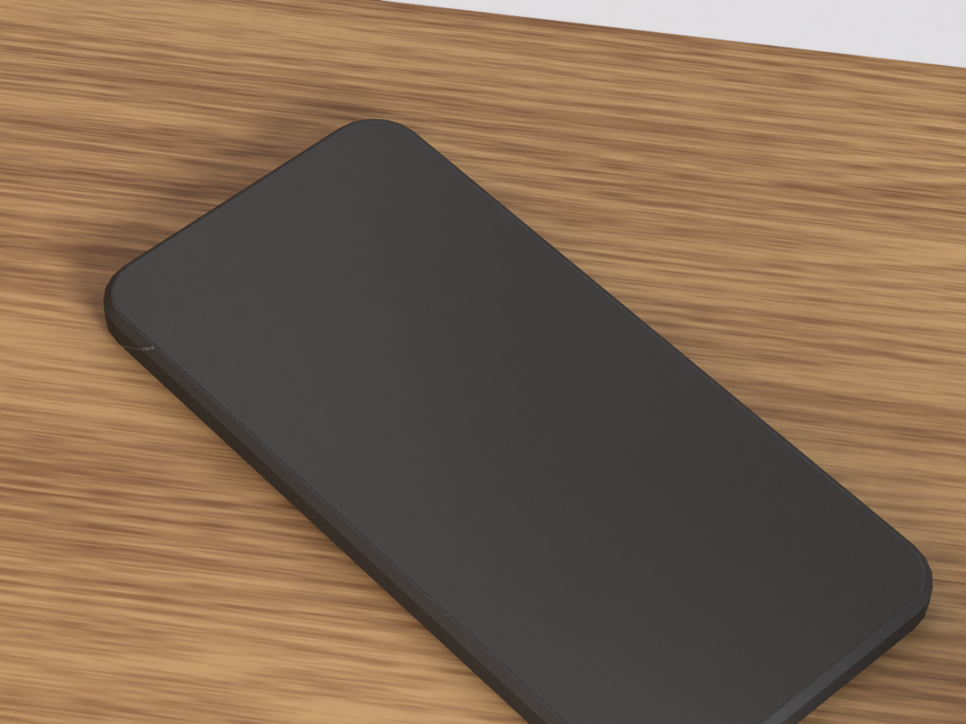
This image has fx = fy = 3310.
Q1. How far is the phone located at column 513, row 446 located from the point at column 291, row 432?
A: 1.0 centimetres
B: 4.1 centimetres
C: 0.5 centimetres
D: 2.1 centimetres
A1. B: 4.1 centimetres

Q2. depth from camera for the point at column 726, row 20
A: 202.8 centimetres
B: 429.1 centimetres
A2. A: 202.8 centimetres

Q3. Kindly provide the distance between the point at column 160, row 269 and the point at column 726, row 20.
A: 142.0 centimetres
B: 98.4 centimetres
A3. A: 142.0 centimetres

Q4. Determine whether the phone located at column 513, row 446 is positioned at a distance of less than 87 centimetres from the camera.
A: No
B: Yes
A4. B: Yes

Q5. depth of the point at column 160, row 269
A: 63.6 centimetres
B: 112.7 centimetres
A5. A: 63.6 centimetres

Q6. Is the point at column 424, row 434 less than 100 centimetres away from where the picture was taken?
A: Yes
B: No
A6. A: Yes

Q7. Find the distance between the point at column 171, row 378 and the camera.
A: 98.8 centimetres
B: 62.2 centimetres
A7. B: 62.2 centimetres

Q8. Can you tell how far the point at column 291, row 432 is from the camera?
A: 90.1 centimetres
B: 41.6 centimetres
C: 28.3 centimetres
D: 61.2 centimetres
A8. D: 61.2 centimetres

